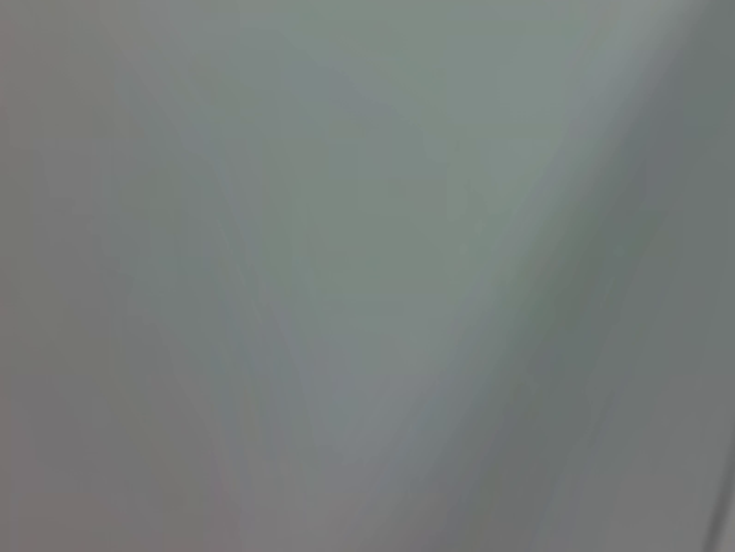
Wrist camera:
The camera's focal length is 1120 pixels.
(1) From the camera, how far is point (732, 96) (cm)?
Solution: 68.0 cm from the camera.
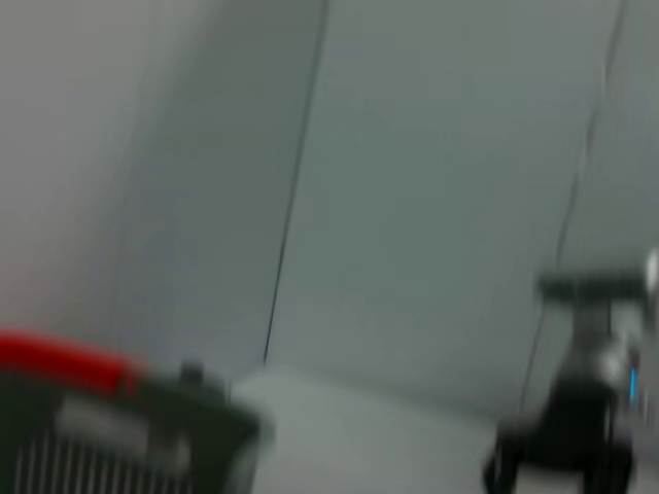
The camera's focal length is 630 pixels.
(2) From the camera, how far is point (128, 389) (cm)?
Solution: 46.6 cm from the camera.
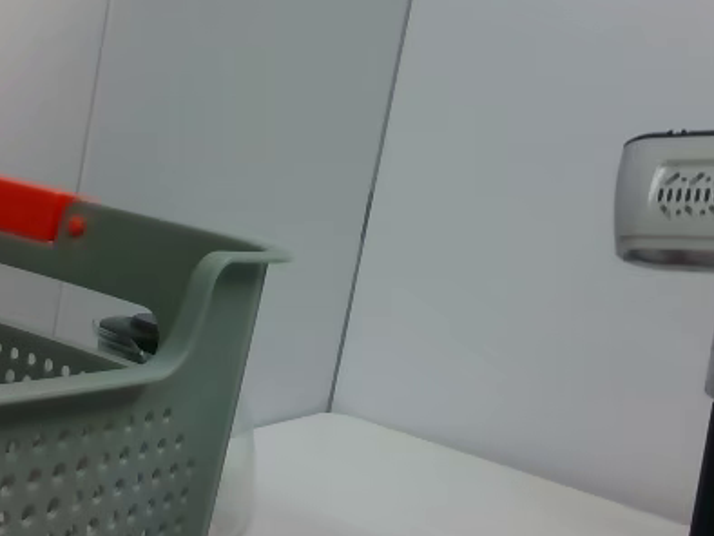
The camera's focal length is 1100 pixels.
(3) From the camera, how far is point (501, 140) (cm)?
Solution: 98.0 cm from the camera.
